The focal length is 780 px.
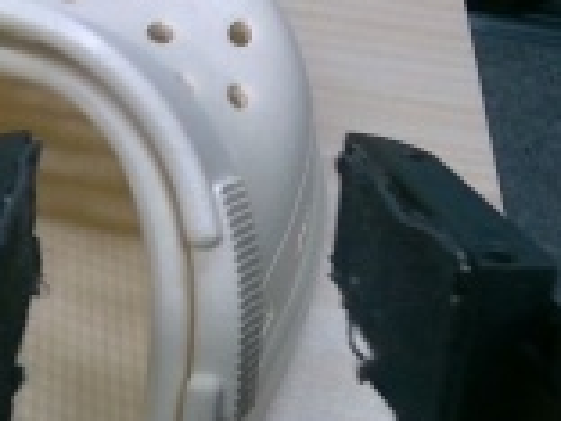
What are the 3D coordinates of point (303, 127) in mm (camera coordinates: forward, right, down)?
(194, 5, -20)

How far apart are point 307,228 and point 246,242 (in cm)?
8.5

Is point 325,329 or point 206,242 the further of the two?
point 325,329

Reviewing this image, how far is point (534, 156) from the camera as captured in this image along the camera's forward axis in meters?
1.162

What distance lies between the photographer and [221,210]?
0.116 m

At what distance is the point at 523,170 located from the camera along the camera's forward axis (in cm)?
113.8

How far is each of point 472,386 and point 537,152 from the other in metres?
1.138

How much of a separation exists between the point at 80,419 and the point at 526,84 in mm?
1166

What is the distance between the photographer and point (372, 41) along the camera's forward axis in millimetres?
300

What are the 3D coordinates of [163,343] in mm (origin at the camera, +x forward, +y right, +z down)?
(115, -17, 19)

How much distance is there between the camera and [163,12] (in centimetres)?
18.7

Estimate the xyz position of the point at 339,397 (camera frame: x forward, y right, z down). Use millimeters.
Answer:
(208, 13, 47)

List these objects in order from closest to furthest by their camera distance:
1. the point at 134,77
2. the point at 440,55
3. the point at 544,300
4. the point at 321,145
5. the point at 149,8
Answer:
the point at 544,300 → the point at 134,77 → the point at 149,8 → the point at 321,145 → the point at 440,55

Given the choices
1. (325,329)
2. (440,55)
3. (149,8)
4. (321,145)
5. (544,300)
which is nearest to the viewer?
(544,300)

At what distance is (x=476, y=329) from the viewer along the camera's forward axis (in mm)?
79

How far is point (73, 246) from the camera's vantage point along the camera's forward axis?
219 mm

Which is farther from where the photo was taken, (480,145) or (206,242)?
(480,145)

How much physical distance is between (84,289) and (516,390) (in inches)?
5.90

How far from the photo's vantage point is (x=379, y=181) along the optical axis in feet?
0.311

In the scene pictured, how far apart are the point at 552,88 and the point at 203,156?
1.226 m

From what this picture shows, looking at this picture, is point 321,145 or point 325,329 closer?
point 325,329

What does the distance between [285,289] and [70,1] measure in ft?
0.289

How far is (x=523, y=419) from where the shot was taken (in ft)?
0.272
